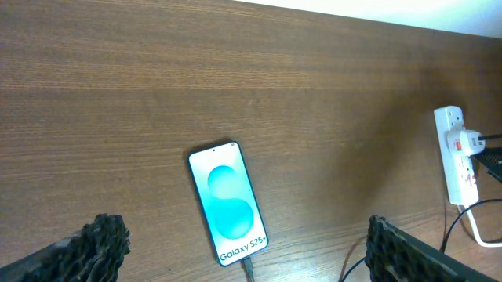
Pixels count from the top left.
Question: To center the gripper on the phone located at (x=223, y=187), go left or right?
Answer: To reach the phone located at (x=223, y=187), the hand has to go left.

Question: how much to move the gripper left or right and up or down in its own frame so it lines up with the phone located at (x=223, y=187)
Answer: To line the gripper up with the phone located at (x=223, y=187) in its own frame, it should move 3.8 cm left and 13.8 cm down.

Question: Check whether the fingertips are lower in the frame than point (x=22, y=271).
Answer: No.

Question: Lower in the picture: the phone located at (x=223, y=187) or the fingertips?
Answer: The fingertips are lower in the picture.

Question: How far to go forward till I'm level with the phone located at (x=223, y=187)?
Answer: Measured along the approach axis, the fingertips are short of the phone located at (x=223, y=187) by 21.6 cm.

